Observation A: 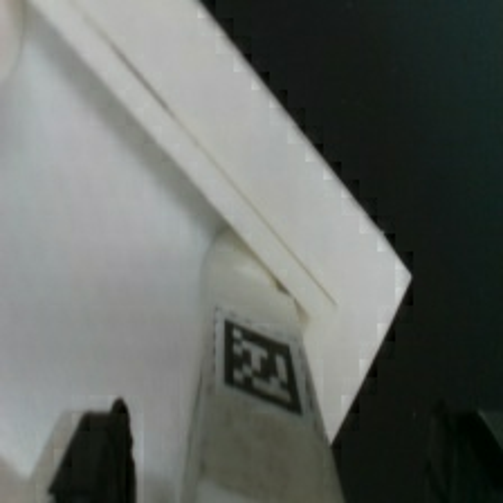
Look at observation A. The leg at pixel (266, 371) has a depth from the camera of 3.7in.
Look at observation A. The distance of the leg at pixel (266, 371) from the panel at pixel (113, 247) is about 3.4in.
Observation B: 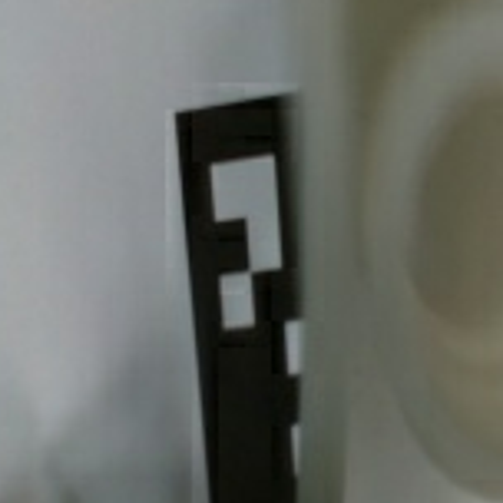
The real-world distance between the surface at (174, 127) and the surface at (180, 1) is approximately 0.5in.
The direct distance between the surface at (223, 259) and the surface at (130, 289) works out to 0.7in.
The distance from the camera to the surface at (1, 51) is 4.0in.
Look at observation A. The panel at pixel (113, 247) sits 5.9in from the camera.
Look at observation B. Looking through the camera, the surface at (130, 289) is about 4.0in away.
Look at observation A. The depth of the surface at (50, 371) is 6.3in.
